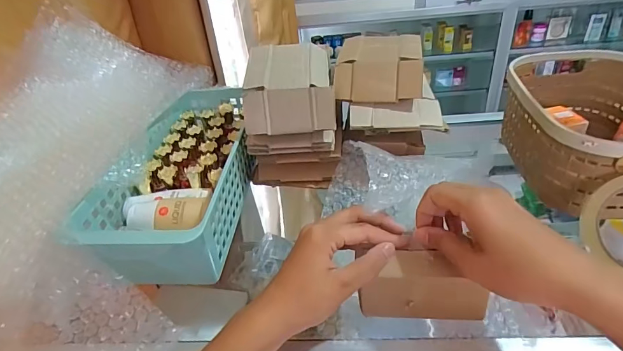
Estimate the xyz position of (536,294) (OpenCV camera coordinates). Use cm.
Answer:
(13.9, 7.3, 23.7)

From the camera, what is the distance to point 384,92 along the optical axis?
0.435 metres

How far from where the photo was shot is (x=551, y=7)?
5.318 feet

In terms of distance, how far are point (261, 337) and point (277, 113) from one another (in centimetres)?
23.4

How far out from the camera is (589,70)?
1.617 ft

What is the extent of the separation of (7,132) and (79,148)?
103 millimetres

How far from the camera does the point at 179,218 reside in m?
0.393

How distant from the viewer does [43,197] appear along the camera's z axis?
37.5cm

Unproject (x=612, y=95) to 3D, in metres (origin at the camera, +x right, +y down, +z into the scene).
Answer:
(0.380, -0.101, 0.485)

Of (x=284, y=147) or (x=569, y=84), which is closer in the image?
(x=284, y=147)

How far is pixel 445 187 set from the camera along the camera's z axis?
11.68 inches

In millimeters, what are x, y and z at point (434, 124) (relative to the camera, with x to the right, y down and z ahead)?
(136, -57, 424)

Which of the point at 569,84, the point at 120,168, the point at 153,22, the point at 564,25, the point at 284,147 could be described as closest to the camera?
the point at 120,168

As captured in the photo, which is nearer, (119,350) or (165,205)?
(119,350)

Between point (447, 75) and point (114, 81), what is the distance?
1.628 meters

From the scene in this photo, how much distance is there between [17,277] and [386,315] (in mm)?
303

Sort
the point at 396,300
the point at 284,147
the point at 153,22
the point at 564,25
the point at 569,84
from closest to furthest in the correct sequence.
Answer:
the point at 396,300
the point at 284,147
the point at 569,84
the point at 153,22
the point at 564,25

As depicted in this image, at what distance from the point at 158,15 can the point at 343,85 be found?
1.145ft

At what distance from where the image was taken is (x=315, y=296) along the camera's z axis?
29.0 cm

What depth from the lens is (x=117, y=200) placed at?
1.365 feet

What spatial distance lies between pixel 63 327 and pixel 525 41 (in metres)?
1.989

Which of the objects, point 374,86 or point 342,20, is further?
point 342,20

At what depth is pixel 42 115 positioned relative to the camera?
485mm
